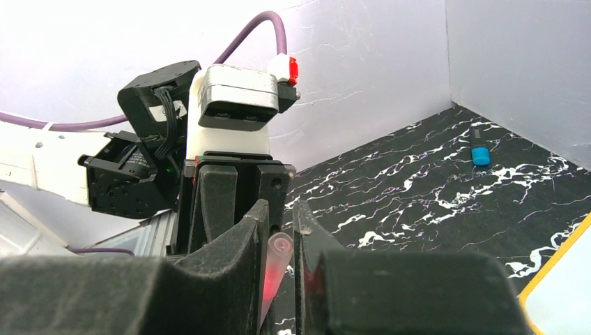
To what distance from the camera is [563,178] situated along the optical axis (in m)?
0.46

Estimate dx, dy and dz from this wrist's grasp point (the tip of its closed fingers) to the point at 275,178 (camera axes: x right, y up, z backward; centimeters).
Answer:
(-0.6, 1.2, -5.4)

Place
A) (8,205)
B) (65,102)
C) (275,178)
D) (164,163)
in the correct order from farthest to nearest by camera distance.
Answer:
(8,205), (65,102), (164,163), (275,178)

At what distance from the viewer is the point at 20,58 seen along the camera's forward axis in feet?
1.71

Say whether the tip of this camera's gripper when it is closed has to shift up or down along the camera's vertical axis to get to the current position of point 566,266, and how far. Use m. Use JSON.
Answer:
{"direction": "down", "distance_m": 0.076}

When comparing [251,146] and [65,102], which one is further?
[65,102]

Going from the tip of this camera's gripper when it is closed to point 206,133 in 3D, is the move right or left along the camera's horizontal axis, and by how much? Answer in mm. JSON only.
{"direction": "left", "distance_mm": 50}

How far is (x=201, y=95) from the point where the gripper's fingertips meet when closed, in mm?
85

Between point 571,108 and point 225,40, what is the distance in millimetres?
585

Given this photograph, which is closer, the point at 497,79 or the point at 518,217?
the point at 518,217

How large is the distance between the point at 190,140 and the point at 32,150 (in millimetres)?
180

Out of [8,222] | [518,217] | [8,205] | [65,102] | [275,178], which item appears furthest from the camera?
[8,205]

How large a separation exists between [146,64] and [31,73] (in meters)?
0.19

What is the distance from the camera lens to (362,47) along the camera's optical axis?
2.083ft

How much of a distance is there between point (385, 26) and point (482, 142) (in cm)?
30.3

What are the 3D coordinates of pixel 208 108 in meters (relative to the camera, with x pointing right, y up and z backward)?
(-0.049, 0.035, -0.169)

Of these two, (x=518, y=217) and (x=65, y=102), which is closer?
(x=518, y=217)

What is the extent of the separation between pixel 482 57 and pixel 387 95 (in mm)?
198

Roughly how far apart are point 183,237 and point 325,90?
20.59 inches

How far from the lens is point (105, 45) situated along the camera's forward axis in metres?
0.54

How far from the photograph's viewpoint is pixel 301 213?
12.0 cm

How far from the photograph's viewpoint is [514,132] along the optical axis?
22.76 inches

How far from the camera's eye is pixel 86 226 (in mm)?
727

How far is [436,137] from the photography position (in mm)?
640

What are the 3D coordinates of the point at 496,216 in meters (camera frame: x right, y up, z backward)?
(0.301, -0.069, -0.449)

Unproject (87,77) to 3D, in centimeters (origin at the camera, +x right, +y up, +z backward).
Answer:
(-38.8, 17.4, -55.6)

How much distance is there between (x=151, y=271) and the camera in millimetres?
33
